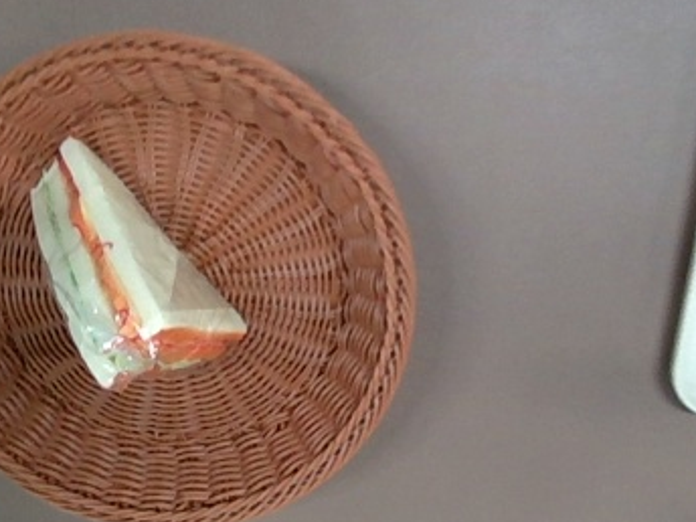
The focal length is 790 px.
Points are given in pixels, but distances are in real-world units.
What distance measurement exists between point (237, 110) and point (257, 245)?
3.15 inches

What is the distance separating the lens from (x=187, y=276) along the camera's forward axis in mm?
434

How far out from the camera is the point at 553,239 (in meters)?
0.496

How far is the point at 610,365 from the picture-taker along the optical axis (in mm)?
517

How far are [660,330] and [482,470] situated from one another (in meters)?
0.147

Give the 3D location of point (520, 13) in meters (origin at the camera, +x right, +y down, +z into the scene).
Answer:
(0.099, -0.143, 0.463)

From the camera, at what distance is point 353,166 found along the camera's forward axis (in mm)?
421

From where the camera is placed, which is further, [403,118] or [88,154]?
[403,118]

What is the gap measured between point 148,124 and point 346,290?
153mm

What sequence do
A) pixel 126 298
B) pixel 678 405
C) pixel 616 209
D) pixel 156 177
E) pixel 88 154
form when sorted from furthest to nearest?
pixel 678 405 > pixel 616 209 > pixel 156 177 > pixel 88 154 > pixel 126 298

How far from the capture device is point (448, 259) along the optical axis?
496 mm

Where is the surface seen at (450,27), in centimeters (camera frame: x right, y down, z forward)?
(5.8, -13.5, 46.3)

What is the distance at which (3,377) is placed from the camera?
18.74 inches

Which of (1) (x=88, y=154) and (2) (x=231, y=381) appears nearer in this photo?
(1) (x=88, y=154)

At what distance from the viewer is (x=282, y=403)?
497 mm

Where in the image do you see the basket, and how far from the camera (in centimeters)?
(320, 399), 48.5 centimeters

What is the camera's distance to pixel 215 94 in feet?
1.436

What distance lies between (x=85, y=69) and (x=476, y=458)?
0.345 m
